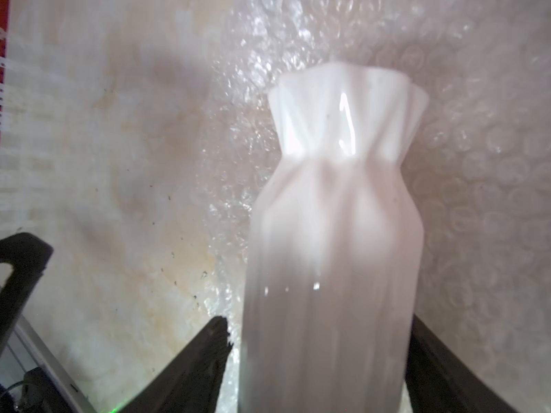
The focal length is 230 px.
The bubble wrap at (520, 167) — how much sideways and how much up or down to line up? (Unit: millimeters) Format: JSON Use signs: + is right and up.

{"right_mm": 81, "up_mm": 60}

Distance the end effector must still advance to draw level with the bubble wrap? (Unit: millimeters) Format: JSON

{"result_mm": 24}

